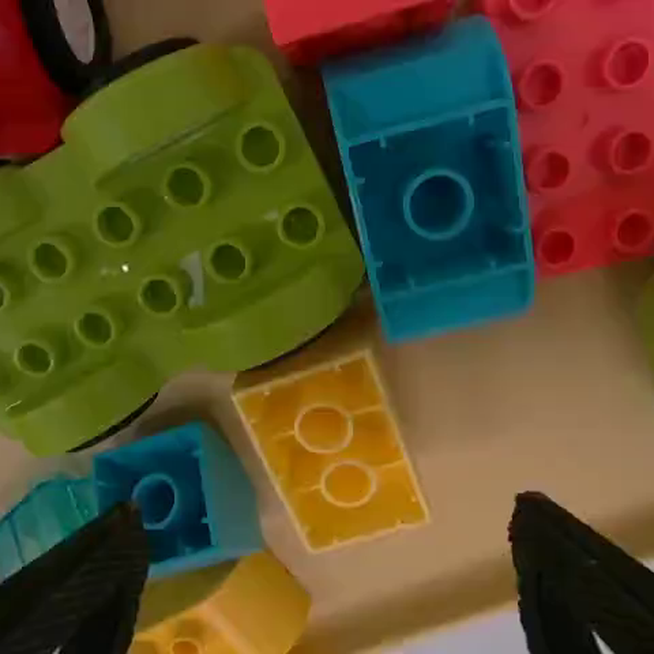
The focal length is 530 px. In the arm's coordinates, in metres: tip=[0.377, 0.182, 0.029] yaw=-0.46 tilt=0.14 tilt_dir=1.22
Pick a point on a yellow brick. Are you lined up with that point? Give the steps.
Yellow brick: pixel (330, 447)
Spot straight below the gripper: (332, 440)
Gap right in the image ≈ 0.000 m
Gap up in the image ≈ -0.002 m
Image right, in the arm's axes = (cos(yaw), sin(yaw)) = (cos(-0.46), sin(-0.46)) = (0.896, -0.444)
Image up, in the arm's axes = (-sin(yaw), cos(yaw)) = (0.444, 0.896)
Move = gap right × image right + gap up × image up = 0.000 × (0.896, -0.444) + (-0.002) × (0.444, 0.896) = (-0.001, -0.002) m
Goal = tip + move = (0.377, 0.182) + (-0.001, -0.002) = (0.376, 0.180) m
Distance to move = √((-0.001)² + (-0.002)²) = 0.002 m
Lined up (within 0.02 m)? 0.002 < 0.02, so yes
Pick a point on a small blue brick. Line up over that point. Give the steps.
Small blue brick: pixel (187, 497)
Spot straight below the gripper: (332, 440)
Gap right in the image ≈ -0.036 m
Gap up in the image ≈ -0.019 m
Image right, in the arm's axes = (cos(yaw), sin(yaw)) = (cos(-0.46), sin(-0.46)) = (0.896, -0.444)
Image up, in the arm's axes = (-sin(yaw), cos(yaw)) = (0.444, 0.896)
Move = gap right × image right + gap up × image up = -0.036 × (0.896, -0.444) + (-0.019) × (0.444, 0.896) = (-0.041, -0.001) m
Goal = tip + move = (0.377, 0.182) + (-0.041, -0.001) = (0.336, 0.181) m
Distance to move = √((-0.041)² + (-0.001)²) = 0.041 m
Lined up before the move (within 0.02 m)? 0.041 ≥ 0.02, so no
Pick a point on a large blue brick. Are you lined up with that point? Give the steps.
Large blue brick: pixel (432, 179)
Spot straight below the gripper: (332, 440)
Gap right in the image ≈ 0.022 m
Gap up in the image ≈ 0.058 m
Image right, in the arm's axes = (cos(yaw), sin(yaw)) = (cos(-0.46), sin(-0.46)) = (0.896, -0.444)
Image up, in the arm's axes = (-sin(yaw), cos(yaw)) = (0.444, 0.896)
Move = gap right × image right + gap up × image up = 0.022 × (0.896, -0.444) + 0.058 × (0.444, 0.896) = (0.045, 0.042) m
Goal = tip + move = (0.377, 0.182) + (0.045, 0.042) = (0.422, 0.224) m
Distance to move = √(0.045² + 0.042²) = 0.062 m
Lined up (within 0.02 m)? 0.062 ≥ 0.02, so no
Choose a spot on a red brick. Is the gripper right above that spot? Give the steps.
Red brick: pixel (582, 130)
Spot straight below the gripper: (332, 440)
Gap right in the image ≈ 0.052 m
Gap up in the image ≈ 0.067 m
Image right, in the arm's axes = (cos(yaw), sin(yaw)) = (cos(-0.46), sin(-0.46)) = (0.896, -0.444)
Image up, in the arm's axes = (-sin(yaw), cos(yaw)) = (0.444, 0.896)
Move = gap right × image right + gap up × image up = 0.052 × (0.896, -0.444) + 0.067 × (0.444, 0.896) = (0.076, 0.037) m
Goal = tip + move = (0.377, 0.182) + (0.076, 0.037) = (0.453, 0.219) m
Distance to move = √(0.076² + 0.037²) = 0.085 m
Lined up (within 0.02 m)? 0.085 ≥ 0.02, so no
